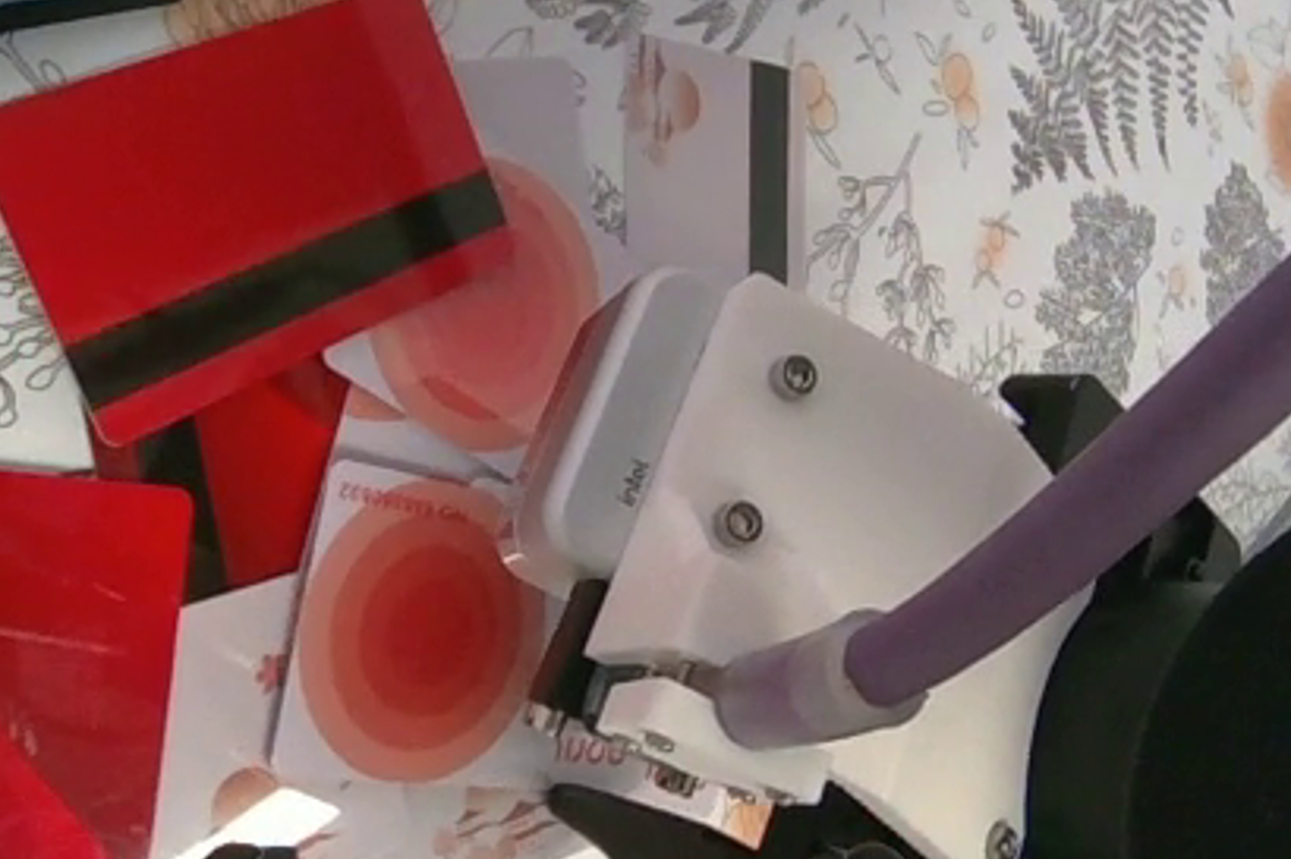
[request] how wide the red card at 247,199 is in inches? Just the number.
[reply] 2.1
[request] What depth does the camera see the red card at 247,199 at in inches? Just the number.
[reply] 8.9
